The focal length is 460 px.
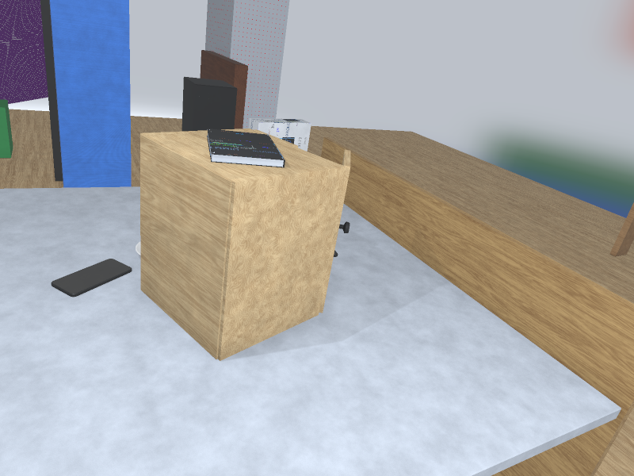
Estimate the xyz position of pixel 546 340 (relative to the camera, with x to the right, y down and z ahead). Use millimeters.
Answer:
(515, 230, 1031)

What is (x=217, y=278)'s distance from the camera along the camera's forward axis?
78.3 cm

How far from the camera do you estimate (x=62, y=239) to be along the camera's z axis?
115.8cm

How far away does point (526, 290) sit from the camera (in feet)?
3.500

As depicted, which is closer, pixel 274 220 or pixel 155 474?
pixel 155 474

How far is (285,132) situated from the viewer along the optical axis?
4.667ft

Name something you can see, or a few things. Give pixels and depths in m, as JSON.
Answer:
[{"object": "book", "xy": [243, 148], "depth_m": 0.834}, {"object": "phone", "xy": [91, 277], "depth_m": 1.009}]

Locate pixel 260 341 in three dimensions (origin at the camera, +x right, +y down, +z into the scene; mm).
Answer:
(-112, 204, 907)

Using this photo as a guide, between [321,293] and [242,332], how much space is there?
215 mm

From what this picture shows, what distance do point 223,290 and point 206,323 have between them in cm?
9.5

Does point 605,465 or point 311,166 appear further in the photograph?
point 605,465

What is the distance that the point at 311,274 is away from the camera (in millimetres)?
943

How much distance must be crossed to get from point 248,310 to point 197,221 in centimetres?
18.7

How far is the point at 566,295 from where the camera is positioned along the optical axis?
983 mm

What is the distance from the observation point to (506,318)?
112.0cm

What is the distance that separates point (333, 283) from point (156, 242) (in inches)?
17.90

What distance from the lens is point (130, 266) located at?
3.572 ft

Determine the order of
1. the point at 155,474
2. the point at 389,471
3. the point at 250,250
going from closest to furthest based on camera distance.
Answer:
the point at 155,474
the point at 389,471
the point at 250,250
